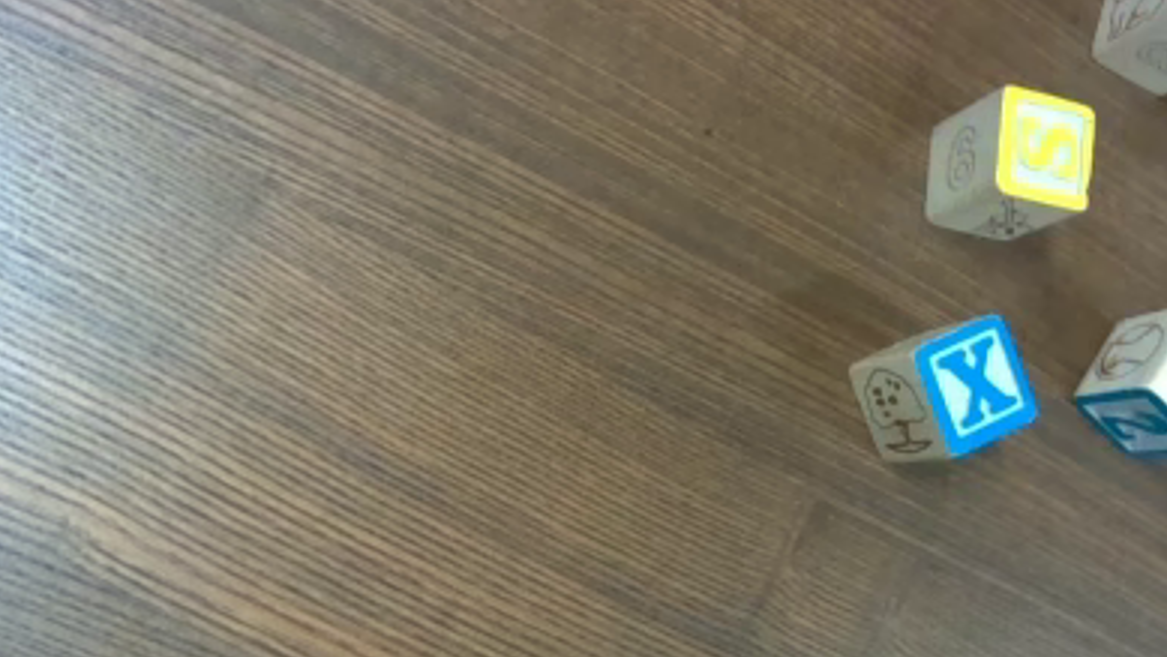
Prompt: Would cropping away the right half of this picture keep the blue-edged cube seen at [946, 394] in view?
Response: no

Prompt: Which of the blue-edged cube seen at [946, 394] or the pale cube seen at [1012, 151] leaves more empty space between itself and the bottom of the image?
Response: the pale cube

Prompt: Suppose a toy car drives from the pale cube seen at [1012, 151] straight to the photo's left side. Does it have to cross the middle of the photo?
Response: yes

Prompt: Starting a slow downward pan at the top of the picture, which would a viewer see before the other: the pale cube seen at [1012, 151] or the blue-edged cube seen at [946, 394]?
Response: the pale cube

